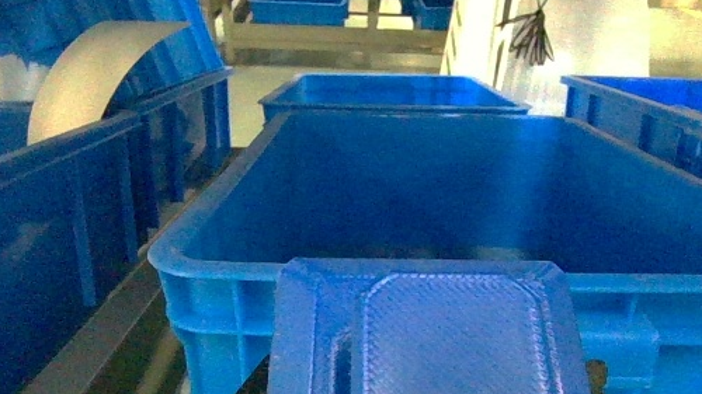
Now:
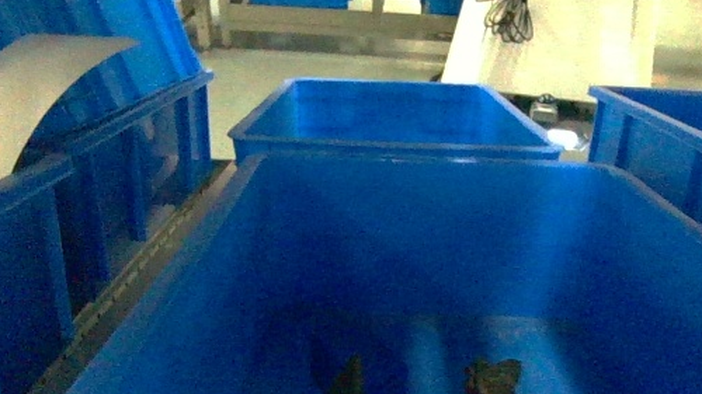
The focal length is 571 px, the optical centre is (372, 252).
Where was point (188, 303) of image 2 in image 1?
[254, 182]
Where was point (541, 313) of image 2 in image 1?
[518, 241]
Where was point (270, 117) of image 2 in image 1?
[288, 96]
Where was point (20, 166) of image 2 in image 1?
[105, 115]
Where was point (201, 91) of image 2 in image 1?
[223, 84]
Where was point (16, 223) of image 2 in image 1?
[104, 157]
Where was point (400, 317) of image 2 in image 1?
[402, 248]
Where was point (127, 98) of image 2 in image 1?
[171, 80]
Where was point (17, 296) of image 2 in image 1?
[103, 216]
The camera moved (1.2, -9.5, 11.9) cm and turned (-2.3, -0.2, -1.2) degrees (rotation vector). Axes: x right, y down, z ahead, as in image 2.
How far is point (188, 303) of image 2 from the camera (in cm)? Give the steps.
In image 1: (254, 182)
Lens distortion: small
With the camera's turn undone = (254, 182) rotated by (2.3, 0.2, 1.2) degrees = (257, 156)
Disparity in y = 156 - 303 = -147 px
Pixels from centre = 156 - 252 = -96 px
Depth = (focal length * move down - pixels from centre * move ahead) / disparity = (571 * (-9.5) - (-96) * 11.9) / (-147) = (-5424.5 - (-1142.4)) / (-147) = -4282.1 / (-147) = 29.1 cm
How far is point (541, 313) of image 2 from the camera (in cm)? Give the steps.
In image 1: (518, 241)
Lens distortion: small
With the camera's turn undone = (518, 241) rotated by (2.3, 0.2, 1.2) degrees = (521, 221)
Disparity in y = 221 - 313 = -92 px
Pixels from centre = 221 - 252 = -31 px
Depth = (focal length * move down - pixels from centre * move ahead) / disparity = (571 * (-9.5) - (-31) * 11.9) / (-92) = (-5424.5 - (-368.9)) / (-92) = -5055.6 / (-92) = 55.0 cm
